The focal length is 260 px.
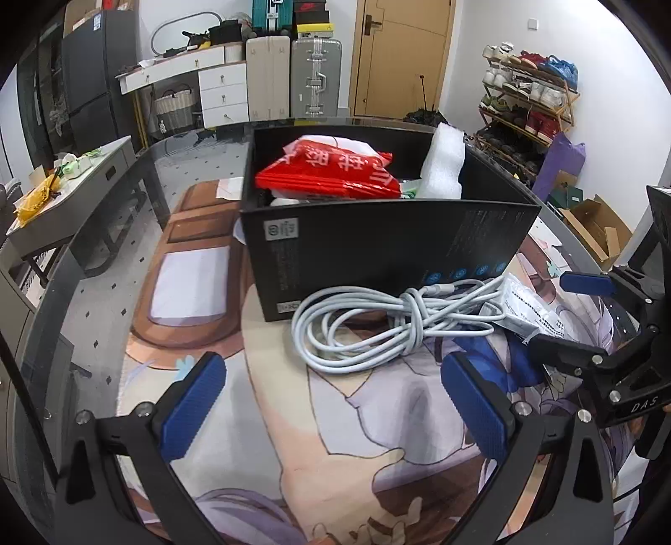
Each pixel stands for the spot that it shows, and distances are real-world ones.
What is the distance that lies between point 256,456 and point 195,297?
0.104 m

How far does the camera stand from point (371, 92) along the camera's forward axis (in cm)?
190.8

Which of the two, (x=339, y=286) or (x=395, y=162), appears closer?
(x=339, y=286)

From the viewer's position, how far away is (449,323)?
0.123 m

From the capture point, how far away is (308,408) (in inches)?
4.46

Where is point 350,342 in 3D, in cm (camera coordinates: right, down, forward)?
(0.9, 3.5, 14.0)

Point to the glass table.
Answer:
(126, 218)

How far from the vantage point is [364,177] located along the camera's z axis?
10.1 centimetres

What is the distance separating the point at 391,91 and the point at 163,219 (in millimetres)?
2494

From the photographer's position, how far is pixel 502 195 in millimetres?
152

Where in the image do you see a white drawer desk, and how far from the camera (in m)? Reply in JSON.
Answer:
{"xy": [222, 88], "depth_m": 1.307}

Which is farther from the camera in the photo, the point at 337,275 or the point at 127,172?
the point at 127,172

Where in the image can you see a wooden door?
(403,59)

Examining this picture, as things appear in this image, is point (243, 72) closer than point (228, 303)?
No

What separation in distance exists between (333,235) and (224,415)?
0.100 metres

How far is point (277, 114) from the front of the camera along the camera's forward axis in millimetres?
1568

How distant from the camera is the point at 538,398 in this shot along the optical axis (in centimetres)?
11.4

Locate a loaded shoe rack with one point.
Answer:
[529,109]

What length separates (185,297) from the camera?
0.149 m

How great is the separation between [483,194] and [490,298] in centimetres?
8.9

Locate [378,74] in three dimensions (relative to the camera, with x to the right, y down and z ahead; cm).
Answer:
(39.9, -185.0, 177.1)
